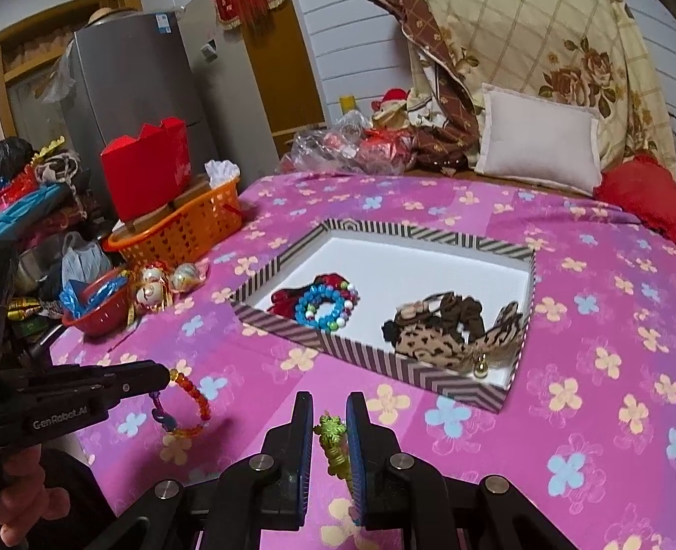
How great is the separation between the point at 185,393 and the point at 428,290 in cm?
31.0

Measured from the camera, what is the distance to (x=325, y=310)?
14.50 inches

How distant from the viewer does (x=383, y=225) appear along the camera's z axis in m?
0.46

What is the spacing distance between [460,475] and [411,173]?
898 millimetres

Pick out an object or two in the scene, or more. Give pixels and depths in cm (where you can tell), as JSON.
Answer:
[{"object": "red box", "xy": [145, 173], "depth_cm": 49.1}, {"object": "striped box", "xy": [360, 361], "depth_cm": 27.9}, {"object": "fridge", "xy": [130, 98], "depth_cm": 95.8}, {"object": "red bowl", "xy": [95, 314], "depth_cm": 39.6}, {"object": "white pillow", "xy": [536, 138], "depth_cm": 73.3}, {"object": "blue beaded bracelet", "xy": [320, 309]}]

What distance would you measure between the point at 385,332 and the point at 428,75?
93.7 centimetres

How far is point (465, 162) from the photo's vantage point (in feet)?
2.87

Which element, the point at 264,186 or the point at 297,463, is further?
the point at 264,186

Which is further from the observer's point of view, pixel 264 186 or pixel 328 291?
pixel 264 186

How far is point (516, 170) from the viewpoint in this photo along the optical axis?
772 millimetres

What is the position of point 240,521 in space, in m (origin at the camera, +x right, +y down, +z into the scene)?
(-0.020, 0.050, 0.047)

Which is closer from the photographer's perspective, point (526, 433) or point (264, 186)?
point (526, 433)

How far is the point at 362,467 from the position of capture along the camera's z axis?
0.07m

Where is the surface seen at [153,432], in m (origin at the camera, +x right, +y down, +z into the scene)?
(-0.197, 0.161, 0.253)

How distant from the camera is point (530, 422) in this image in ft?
0.65

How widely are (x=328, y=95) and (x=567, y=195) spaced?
1038 mm

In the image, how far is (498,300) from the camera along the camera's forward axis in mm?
326

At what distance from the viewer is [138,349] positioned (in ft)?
1.26
